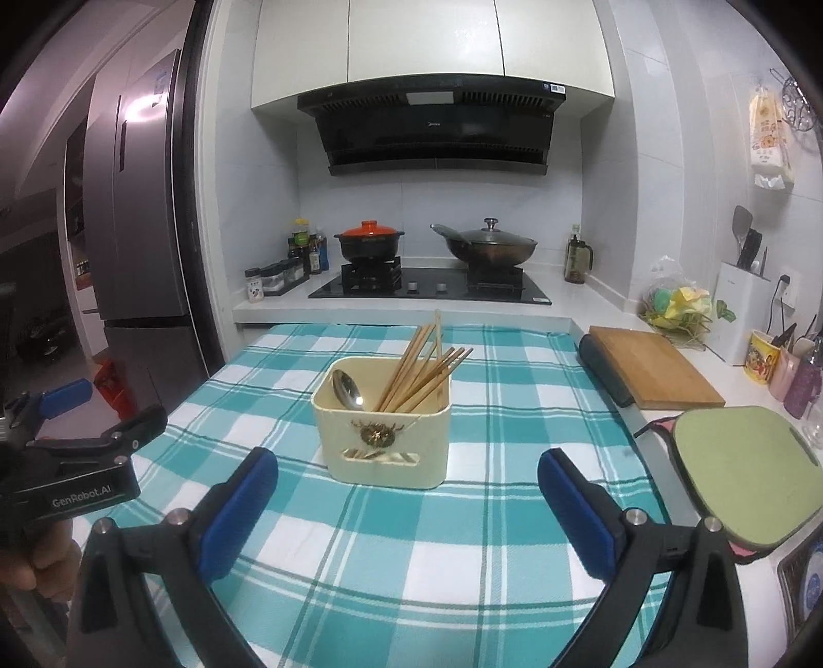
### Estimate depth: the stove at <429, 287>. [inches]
39 inches

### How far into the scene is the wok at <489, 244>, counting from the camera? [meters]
0.88 meters

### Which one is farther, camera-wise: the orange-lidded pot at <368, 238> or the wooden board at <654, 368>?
The orange-lidded pot

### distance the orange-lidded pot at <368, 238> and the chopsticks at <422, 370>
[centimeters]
70 centimeters

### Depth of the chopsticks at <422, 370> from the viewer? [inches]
17 inches

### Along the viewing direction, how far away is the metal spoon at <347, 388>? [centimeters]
42 centimeters

